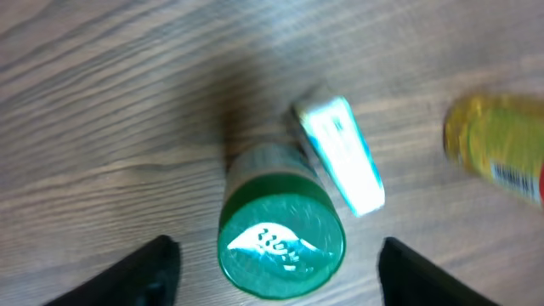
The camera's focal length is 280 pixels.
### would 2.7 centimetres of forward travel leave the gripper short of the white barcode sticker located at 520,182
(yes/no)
yes

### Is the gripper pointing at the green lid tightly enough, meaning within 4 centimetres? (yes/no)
yes

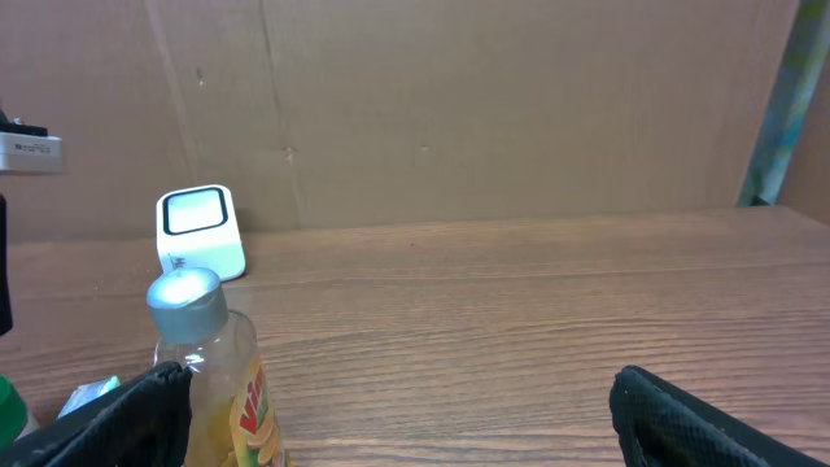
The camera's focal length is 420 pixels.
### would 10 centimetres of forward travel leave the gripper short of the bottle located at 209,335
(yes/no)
no

